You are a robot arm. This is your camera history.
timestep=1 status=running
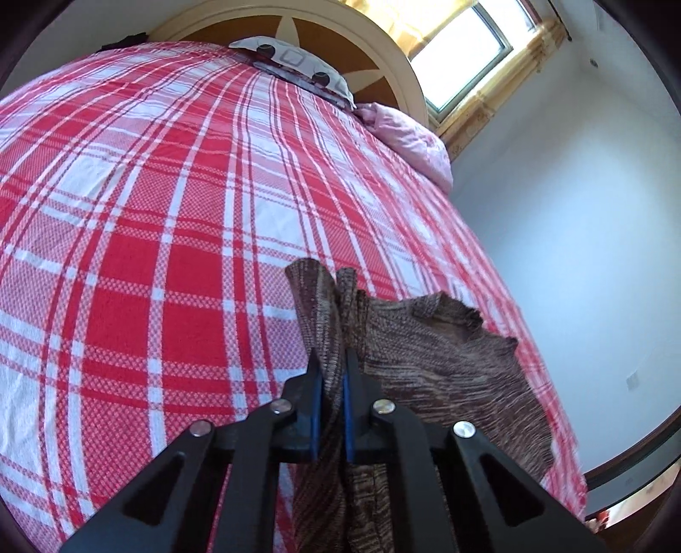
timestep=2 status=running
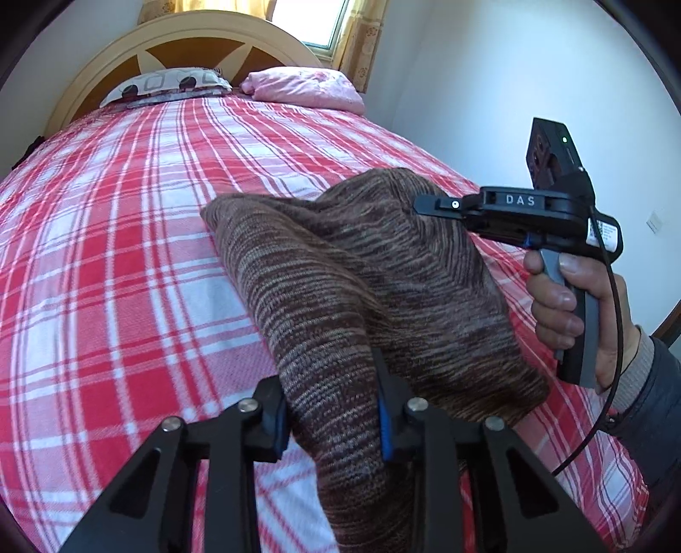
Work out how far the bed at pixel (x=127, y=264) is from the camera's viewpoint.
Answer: 0.176 meters
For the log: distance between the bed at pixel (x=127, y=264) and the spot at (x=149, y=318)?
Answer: 0.069 meters
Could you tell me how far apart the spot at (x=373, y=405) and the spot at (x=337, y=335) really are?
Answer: 0.031 meters
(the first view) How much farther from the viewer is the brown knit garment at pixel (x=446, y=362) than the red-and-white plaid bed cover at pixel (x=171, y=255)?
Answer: 0.073 meters
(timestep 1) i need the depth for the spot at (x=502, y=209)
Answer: 1.621 meters
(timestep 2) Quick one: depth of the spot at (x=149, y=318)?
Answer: 0.153 meters
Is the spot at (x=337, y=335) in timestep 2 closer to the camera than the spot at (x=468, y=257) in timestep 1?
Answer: yes
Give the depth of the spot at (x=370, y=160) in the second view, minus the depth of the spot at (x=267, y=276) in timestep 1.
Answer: 0.362 meters
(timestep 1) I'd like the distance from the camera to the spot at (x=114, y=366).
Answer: 0.078 meters
